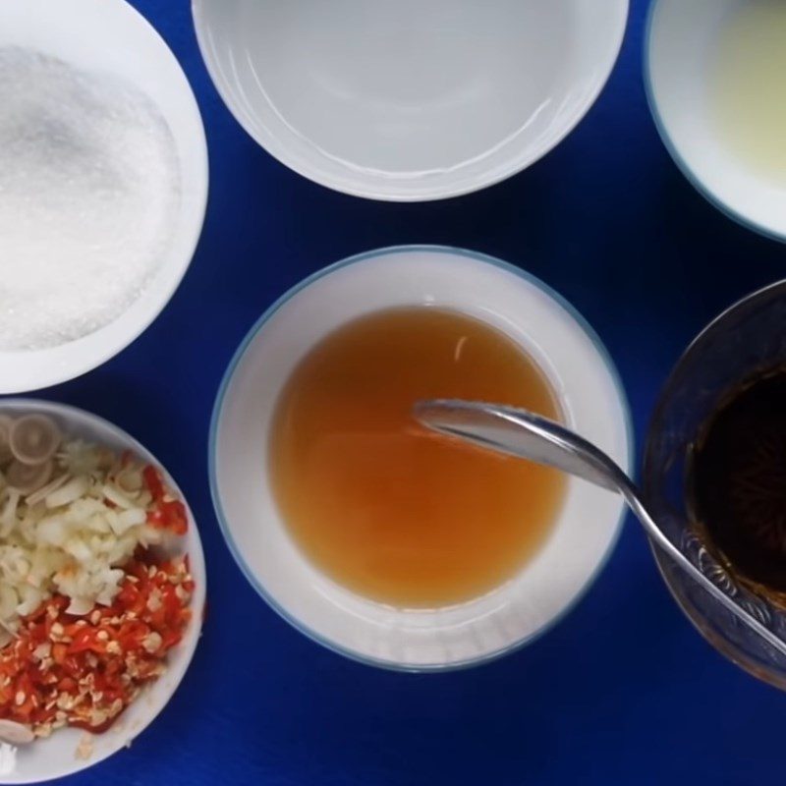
* **lens-to-blue-rimmed bowl located at [265, 521] distance:** 0.407 meters.
* **the blue-rimmed bowl located at [265, 521] ↔ the bowl rim located at [216, 429] distance:** 0.034 meters.
* **d(the amber liquid in bowl located at [405, 469], the sliced lemongrass located at [34, 439]):** 0.103 meters.
* **the sliced lemongrass located at [34, 439] distance from viewpoint:** 0.403 meters.
